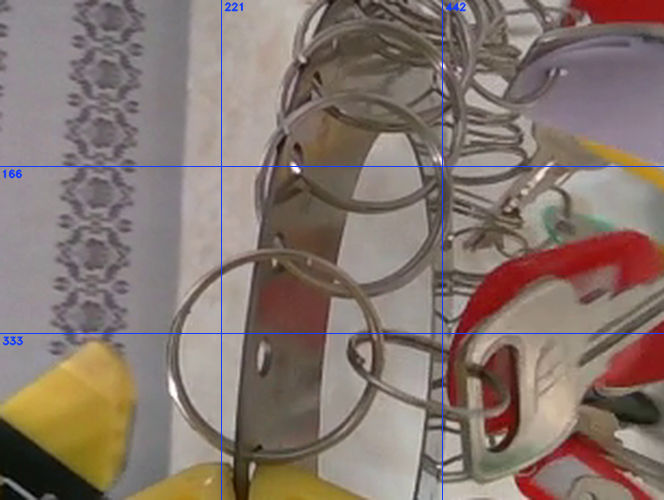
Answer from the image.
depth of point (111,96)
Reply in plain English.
From the viewpoint of this photo, point (111,96) is 0.822 m away.
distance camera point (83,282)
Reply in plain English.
Seen from the camera, point (83,282) lies at a depth of 0.798 m.
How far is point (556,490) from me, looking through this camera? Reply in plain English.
Measured from the camera, point (556,490) is 0.225 m away.
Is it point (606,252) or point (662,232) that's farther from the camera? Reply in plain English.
Of point (606,252) and point (662,232), the one with the larger depth is point (662,232).
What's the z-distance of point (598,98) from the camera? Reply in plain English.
The camera sees point (598,98) at a depth of 0.154 m.
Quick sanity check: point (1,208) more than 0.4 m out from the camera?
Yes
